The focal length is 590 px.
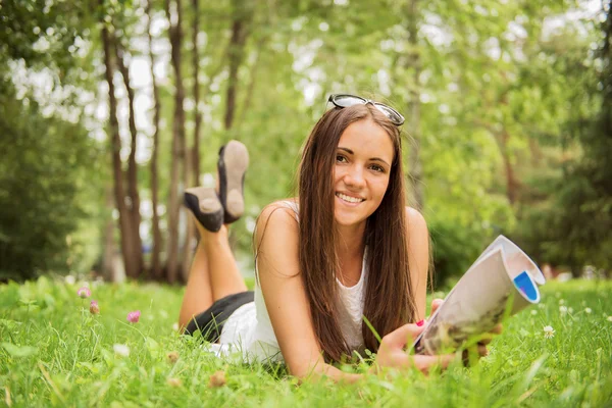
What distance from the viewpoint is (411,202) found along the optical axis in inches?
130

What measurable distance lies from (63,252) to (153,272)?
1.66 m

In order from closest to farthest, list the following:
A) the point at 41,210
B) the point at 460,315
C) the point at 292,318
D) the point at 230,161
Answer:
the point at 460,315 < the point at 292,318 < the point at 230,161 < the point at 41,210

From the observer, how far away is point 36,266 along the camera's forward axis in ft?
33.6

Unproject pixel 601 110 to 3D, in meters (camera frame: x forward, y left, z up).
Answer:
(9.12, -4.55, 1.44)

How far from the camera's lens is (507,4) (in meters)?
9.02

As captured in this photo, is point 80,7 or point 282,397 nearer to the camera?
point 282,397

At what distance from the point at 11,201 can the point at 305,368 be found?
923 cm

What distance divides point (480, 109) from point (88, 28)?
24.4ft

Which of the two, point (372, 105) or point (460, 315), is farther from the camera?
point (372, 105)

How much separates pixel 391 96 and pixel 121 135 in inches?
216

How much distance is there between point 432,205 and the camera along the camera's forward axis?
12547 millimetres

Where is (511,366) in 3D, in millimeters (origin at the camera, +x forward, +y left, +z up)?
(2168, -754, -597)

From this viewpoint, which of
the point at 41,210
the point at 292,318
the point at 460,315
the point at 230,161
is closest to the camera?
the point at 460,315

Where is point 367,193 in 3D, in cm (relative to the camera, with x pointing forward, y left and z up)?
(247, -26, 4)

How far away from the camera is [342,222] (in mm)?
2490

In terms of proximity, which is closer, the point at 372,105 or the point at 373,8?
the point at 372,105

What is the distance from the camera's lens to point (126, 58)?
9930mm

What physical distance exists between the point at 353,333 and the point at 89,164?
7238mm

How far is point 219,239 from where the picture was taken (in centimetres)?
395

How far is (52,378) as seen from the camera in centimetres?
184

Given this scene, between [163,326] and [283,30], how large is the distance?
5.69 meters

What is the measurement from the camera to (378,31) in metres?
9.59
